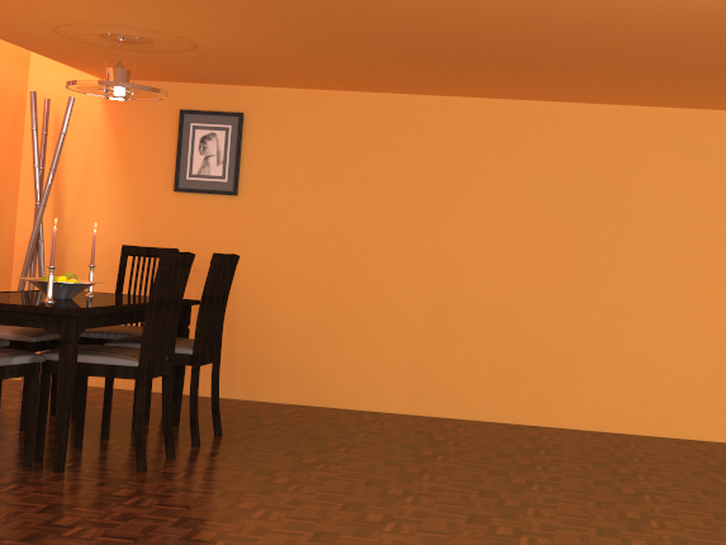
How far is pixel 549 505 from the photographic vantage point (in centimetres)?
400

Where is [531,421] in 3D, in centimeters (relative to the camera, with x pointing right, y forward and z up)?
(89, 591, -78)

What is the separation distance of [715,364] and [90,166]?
3562 mm

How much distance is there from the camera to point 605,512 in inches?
154

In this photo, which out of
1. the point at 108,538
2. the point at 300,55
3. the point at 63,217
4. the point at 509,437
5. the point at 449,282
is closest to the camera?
the point at 108,538

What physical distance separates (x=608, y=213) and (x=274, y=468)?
7.95ft

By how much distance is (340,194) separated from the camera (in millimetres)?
6101

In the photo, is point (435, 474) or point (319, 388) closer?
point (435, 474)

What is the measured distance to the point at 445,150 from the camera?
5987 mm

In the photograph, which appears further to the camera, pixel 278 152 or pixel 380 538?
pixel 278 152

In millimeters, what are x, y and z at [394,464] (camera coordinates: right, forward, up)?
(131, 4589, -774)

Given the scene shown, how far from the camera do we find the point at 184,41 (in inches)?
195

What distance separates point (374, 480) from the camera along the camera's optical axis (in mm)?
4239

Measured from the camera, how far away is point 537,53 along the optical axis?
15.0 ft

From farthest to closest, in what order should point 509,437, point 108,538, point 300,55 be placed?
point 509,437
point 300,55
point 108,538

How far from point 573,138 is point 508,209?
0.51 metres

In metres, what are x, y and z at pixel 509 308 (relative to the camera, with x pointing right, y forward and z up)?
(0.78, 5.93, -0.19)

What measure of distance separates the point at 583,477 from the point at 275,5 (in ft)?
7.29

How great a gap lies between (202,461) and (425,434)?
1.36 metres

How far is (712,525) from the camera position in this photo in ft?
12.5

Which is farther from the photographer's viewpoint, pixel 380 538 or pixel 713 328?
pixel 713 328

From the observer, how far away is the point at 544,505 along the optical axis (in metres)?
3.99

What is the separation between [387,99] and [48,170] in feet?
6.43
